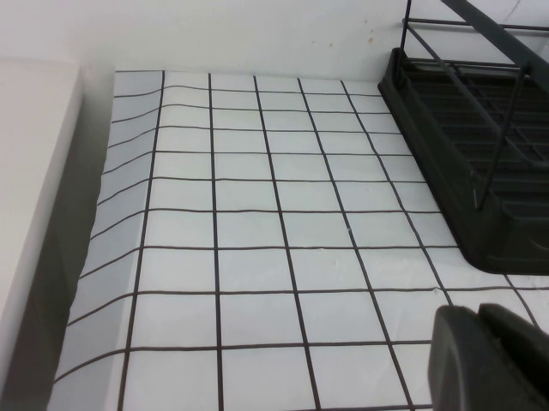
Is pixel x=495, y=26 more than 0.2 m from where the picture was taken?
yes

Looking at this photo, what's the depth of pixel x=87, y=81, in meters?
0.542 m

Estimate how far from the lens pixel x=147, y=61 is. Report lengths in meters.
0.537 m

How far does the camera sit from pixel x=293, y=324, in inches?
11.7 in

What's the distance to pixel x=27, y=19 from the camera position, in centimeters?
49.8 cm

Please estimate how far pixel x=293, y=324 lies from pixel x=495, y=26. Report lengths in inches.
8.8 in

